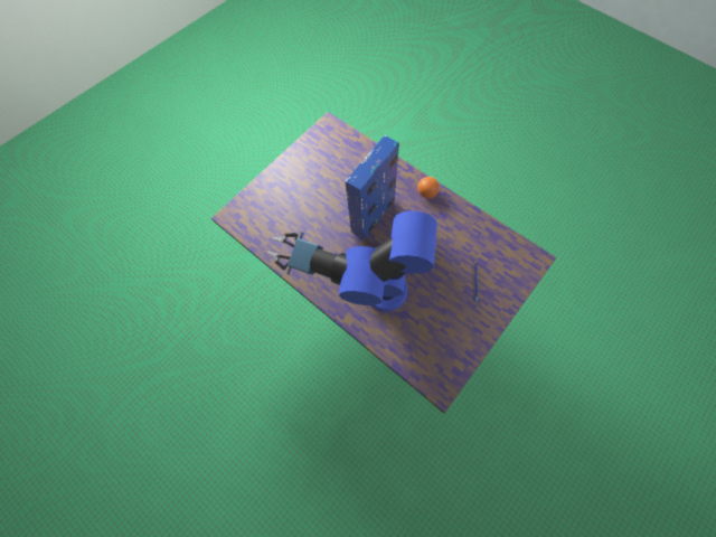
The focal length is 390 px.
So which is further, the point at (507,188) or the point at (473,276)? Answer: It would be the point at (507,188).
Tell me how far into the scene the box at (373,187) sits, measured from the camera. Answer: I'd estimate 1.12 metres.
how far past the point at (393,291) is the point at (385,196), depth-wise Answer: 0.19 metres behind.
